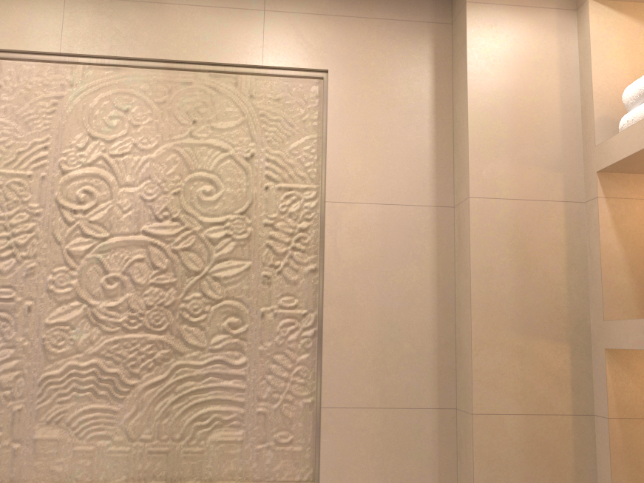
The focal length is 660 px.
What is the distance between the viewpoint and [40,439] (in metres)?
1.93

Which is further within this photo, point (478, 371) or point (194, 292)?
point (194, 292)

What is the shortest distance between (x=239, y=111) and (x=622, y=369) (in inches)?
55.4

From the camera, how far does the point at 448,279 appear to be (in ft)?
6.89

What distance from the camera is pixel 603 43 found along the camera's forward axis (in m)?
2.02

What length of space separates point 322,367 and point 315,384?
0.21 feet

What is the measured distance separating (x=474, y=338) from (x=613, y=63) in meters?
0.96

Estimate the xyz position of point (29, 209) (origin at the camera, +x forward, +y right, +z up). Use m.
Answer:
(2.03, -0.90, 0.10)

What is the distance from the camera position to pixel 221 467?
77.7 inches

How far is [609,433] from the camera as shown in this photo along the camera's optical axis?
184 centimetres

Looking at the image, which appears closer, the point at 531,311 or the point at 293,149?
the point at 531,311

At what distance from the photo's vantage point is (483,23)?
81.8 inches

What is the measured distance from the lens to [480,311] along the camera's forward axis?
194cm

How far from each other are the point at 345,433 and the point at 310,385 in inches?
7.0

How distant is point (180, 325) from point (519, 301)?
1.03 metres

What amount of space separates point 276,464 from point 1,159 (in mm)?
1264

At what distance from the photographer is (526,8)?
2100 mm

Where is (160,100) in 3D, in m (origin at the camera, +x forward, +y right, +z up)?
(2.12, -0.52, 0.45)

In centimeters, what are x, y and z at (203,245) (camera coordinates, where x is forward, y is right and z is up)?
(207, -37, -1)

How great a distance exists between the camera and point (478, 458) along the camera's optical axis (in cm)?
187
